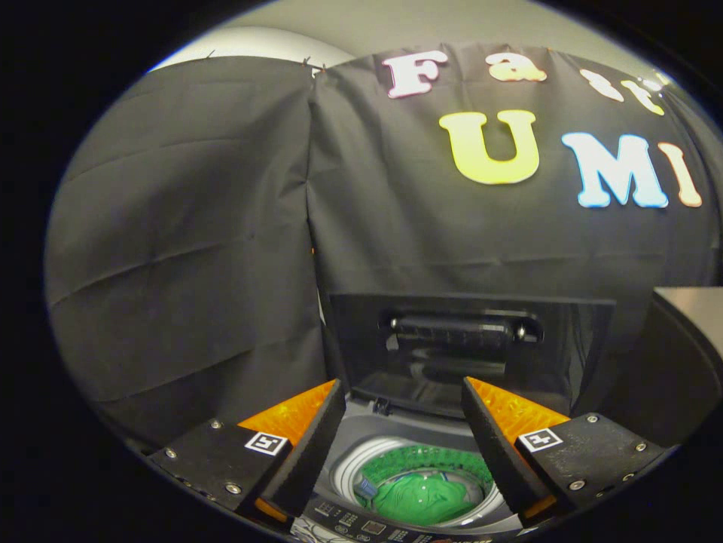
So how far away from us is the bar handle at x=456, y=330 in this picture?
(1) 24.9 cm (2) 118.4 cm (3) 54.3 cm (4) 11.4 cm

1

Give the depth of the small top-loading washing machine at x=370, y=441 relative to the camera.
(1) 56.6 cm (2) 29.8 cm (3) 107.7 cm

2

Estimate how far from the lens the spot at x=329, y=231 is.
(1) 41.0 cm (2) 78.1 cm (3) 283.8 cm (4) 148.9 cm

2

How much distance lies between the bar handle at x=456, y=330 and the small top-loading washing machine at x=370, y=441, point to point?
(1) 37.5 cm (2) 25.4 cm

2

